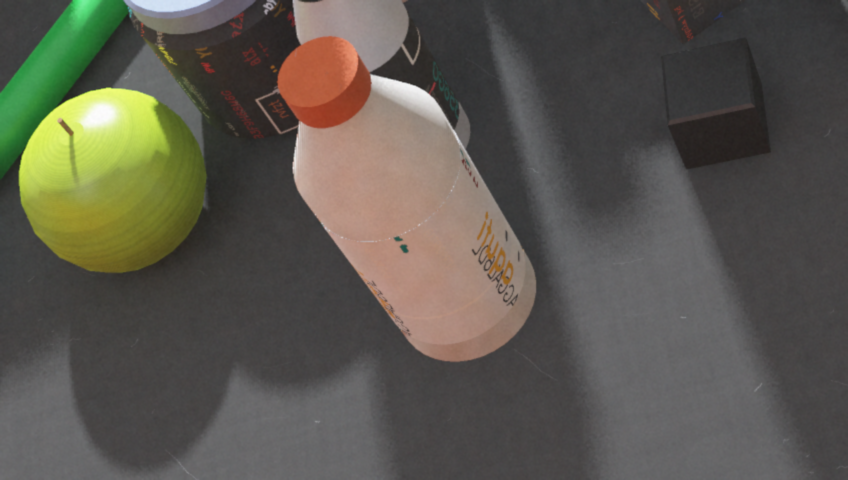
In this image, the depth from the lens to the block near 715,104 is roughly 72 cm.
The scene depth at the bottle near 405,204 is 65 cm.
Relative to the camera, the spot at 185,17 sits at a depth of 76 cm.
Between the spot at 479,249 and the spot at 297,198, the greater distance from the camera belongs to the spot at 297,198.
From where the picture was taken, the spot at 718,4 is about 77 cm away.
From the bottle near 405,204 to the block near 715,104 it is 15 cm.
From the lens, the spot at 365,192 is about 64 cm away.
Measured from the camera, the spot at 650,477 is 68 cm away.
